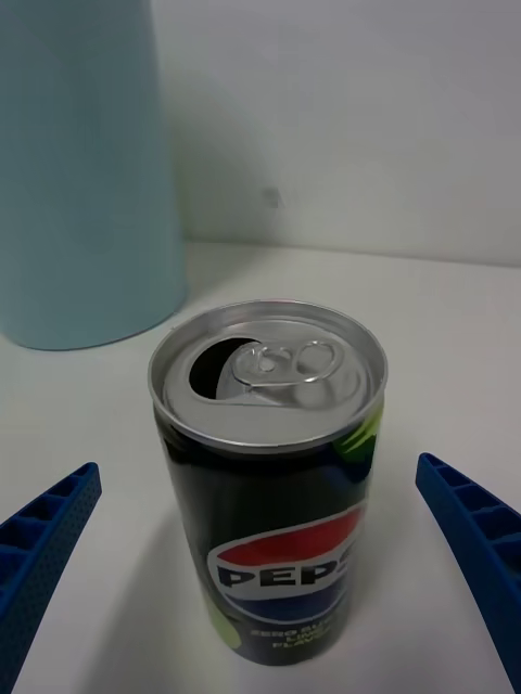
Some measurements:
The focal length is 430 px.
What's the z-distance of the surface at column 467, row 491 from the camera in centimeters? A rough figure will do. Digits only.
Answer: 12
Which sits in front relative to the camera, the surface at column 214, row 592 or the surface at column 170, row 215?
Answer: surface at column 214, row 592
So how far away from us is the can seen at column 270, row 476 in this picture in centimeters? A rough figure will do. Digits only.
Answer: 8
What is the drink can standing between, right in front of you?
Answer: Your two blue gripper fingers
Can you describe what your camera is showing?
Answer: An opened black Pepsi can stands on a white surface between two blue gripper fingers, with a light blue object behind it on the left and a pale wall in the background.
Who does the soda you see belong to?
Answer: I can't tell from the photo.
